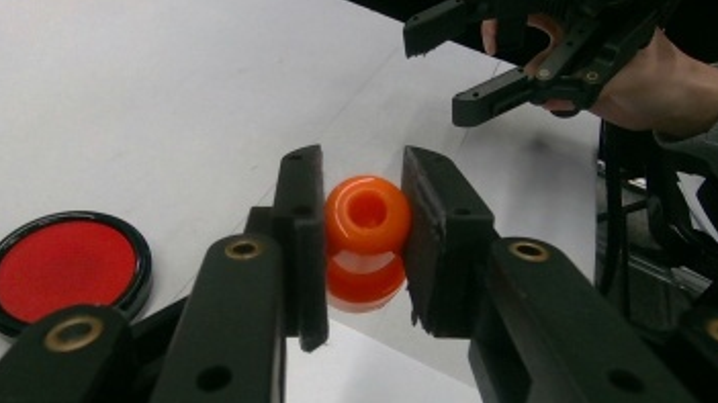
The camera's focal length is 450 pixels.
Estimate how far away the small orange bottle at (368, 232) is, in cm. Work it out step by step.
Real span: about 3.2 cm
Endpoints: (368, 176), (368, 309)
Span in the image = 309 - 176 = 133 px
Distance from the camera = focal length * real span / span in the image = 450 * 3.2 / 133 = 10.8 cm
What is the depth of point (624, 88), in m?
0.26
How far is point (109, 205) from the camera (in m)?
0.24
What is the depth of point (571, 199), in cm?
32.4
